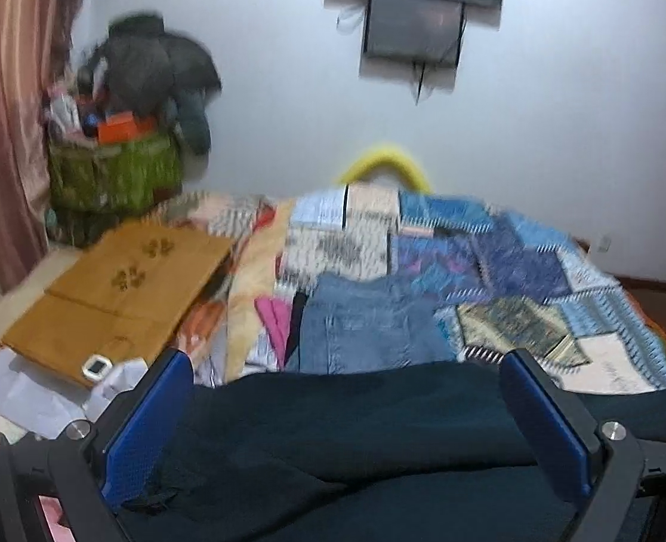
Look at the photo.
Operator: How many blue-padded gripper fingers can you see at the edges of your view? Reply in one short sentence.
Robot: I can see two gripper fingers.
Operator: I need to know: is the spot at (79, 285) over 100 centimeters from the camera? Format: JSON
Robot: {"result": false}
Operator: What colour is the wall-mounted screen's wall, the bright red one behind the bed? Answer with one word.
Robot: White.
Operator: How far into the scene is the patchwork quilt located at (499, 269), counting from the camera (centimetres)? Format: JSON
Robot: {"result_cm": 74.2}
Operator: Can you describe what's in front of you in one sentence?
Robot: A bed with a colourful patchwork cover has folded denim, dark fabric and a brown wooden board on it, with a screen on the pale wall behind and a cluttered green stand in the corner.
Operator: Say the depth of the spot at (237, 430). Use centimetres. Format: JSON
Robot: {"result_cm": 34.7}
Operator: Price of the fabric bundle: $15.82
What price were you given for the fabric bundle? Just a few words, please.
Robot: It's $15.82.
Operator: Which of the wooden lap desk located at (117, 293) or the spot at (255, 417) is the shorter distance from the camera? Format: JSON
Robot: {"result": "spot at (255, 417)"}
